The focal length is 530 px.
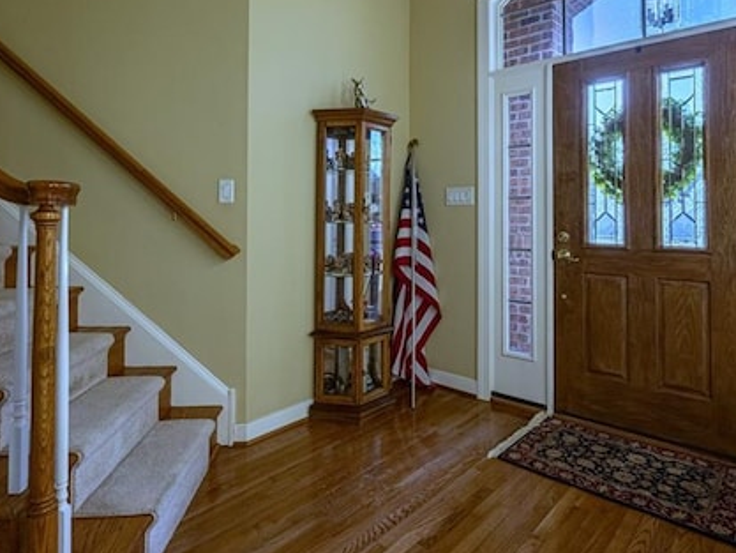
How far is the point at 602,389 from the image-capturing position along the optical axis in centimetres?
297

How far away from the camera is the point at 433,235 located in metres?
3.65

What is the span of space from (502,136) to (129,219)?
225cm

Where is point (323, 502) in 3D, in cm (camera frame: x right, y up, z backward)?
(-18, -92, -213)

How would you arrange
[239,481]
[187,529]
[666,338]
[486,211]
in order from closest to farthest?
[187,529], [239,481], [666,338], [486,211]

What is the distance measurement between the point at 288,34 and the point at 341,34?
468mm

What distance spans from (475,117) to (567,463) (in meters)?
2.14

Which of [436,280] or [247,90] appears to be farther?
[436,280]

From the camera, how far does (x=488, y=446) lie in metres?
2.70

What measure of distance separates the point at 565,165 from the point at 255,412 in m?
2.23

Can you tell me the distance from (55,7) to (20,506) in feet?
8.09

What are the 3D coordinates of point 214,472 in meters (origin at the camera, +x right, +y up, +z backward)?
(-0.70, -0.90, -2.39)

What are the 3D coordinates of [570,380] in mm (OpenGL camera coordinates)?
(1197, -615, -3088)

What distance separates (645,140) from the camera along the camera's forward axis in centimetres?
277

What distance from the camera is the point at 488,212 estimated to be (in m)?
3.37

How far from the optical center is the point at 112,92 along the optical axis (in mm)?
2693

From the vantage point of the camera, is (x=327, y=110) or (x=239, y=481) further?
(x=327, y=110)

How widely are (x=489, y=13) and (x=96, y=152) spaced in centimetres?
248

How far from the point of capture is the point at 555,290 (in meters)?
3.14

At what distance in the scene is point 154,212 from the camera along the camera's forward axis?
2663mm

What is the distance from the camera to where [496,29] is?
3392mm

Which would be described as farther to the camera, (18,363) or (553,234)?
(553,234)

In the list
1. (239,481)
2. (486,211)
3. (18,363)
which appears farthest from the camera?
(486,211)
